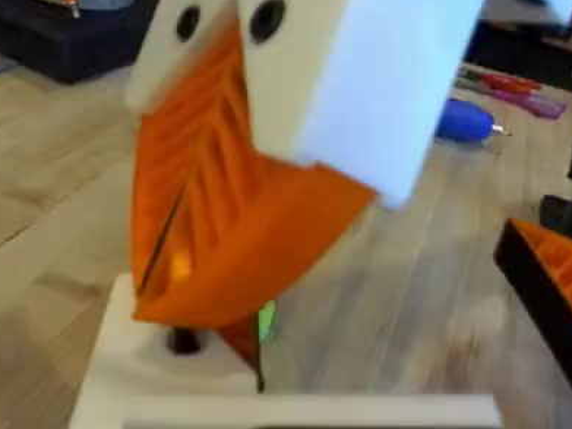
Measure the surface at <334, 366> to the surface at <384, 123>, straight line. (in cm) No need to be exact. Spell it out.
Twenty-seven centimetres.
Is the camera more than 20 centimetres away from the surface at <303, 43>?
No.
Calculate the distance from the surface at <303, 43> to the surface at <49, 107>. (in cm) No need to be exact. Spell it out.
Fifty-two centimetres.
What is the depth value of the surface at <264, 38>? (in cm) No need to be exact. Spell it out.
Twelve centimetres.
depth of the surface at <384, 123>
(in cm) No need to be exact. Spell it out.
Eleven centimetres.
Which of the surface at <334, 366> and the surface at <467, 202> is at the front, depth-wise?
The surface at <334, 366>.
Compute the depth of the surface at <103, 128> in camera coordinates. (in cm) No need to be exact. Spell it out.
Fifty-four centimetres.
